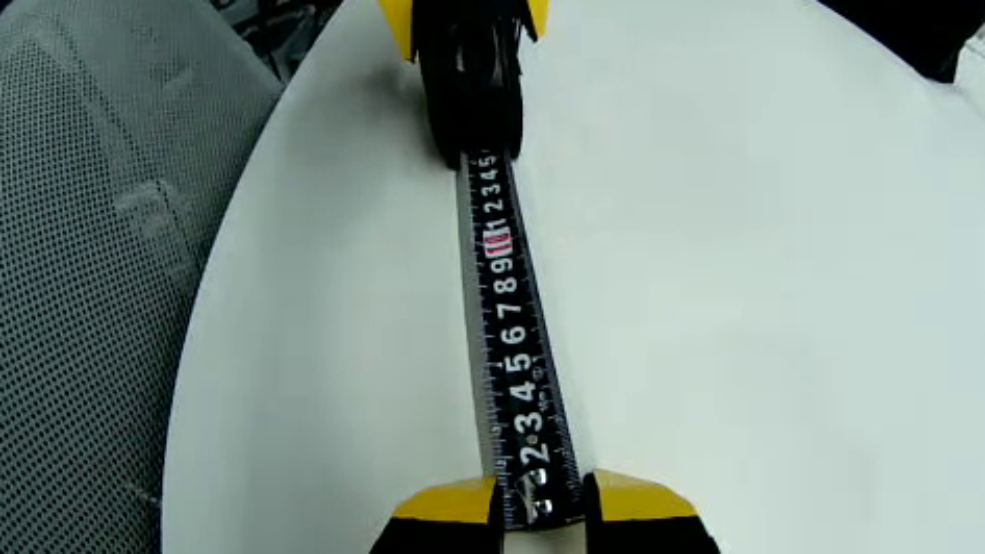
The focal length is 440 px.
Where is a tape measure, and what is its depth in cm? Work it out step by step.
Pixel: (521, 403)
Edge pixels: (473, 348), (547, 332)
Span in the image = √((547 − 473)² + (348 − 332)²) = 76 px
True span ≈ 2.5 cm
Depth = focal length × true span / span in the image = 440 × 2.5 / 76 = 14.5 cm
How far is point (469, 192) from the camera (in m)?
0.19
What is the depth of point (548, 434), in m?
0.13
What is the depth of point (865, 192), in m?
0.19
